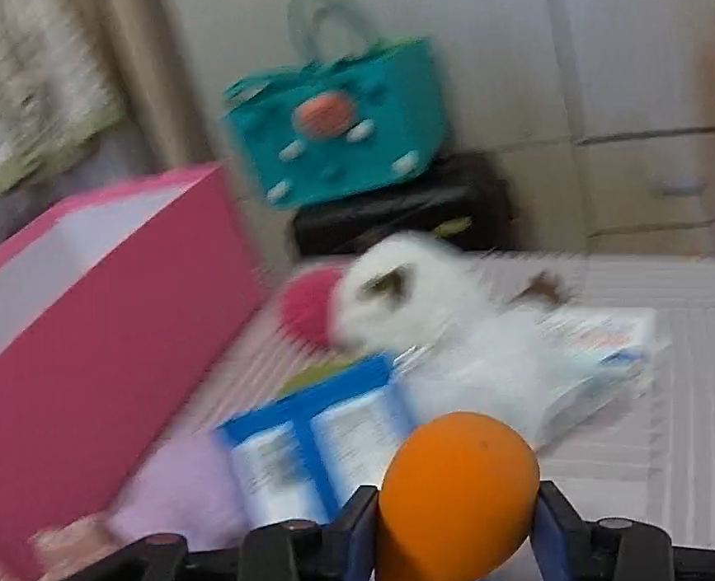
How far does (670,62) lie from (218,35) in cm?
82.6

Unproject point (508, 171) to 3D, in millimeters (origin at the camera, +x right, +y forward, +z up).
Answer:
(272, 1099, 224)

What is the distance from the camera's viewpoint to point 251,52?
3.645 feet

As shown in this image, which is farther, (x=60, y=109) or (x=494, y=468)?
(x=60, y=109)

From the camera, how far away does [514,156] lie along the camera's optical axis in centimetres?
108.4

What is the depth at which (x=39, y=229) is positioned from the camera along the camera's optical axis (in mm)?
501

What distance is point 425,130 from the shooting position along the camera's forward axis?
0.97m

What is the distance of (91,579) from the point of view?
0.261 feet

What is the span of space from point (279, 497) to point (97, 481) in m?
0.14

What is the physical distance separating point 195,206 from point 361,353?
0.17 metres

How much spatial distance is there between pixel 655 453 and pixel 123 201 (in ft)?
1.38

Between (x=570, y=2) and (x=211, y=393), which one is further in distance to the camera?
(x=570, y=2)

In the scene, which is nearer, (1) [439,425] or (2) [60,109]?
(1) [439,425]

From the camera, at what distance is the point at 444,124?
1.04 metres

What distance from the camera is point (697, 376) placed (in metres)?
0.27

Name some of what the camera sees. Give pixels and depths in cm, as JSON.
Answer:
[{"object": "orange sponge egg", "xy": [453, 504], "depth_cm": 12.3}, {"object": "teal bag", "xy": [337, 129], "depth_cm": 92.3}, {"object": "small white wipes pack", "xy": [605, 339], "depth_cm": 28.5}]

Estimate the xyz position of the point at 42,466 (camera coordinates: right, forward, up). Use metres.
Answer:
(-0.168, 0.283, -0.085)

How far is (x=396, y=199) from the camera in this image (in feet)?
3.17
